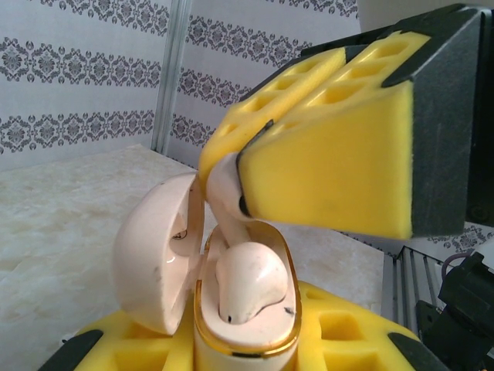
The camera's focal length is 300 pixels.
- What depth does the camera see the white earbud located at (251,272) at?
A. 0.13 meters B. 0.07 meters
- B
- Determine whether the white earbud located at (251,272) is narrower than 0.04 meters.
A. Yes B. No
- A
